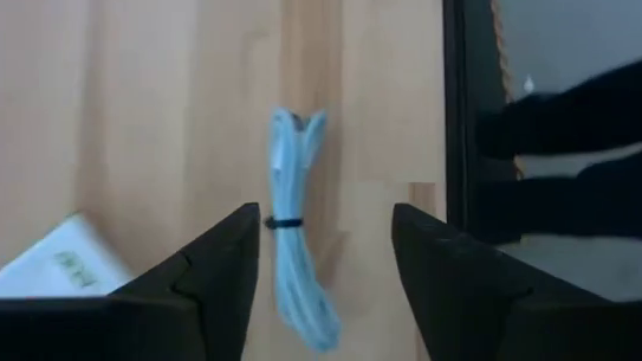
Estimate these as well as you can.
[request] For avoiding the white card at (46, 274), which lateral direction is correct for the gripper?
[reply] right
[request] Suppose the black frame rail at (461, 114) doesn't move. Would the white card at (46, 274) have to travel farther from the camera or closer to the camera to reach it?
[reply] farther
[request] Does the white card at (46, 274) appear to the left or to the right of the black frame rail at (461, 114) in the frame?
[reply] left
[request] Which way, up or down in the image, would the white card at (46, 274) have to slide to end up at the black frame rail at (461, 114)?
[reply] up
